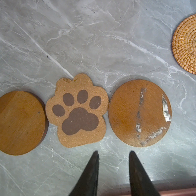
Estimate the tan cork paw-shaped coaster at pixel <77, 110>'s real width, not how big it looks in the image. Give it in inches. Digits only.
4.5
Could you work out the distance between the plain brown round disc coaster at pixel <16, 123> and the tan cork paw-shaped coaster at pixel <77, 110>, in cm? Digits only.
11.3
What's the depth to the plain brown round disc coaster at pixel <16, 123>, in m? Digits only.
0.206
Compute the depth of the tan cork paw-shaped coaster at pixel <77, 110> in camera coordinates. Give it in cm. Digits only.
20.5
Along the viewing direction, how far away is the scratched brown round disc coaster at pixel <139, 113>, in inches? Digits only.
7.7
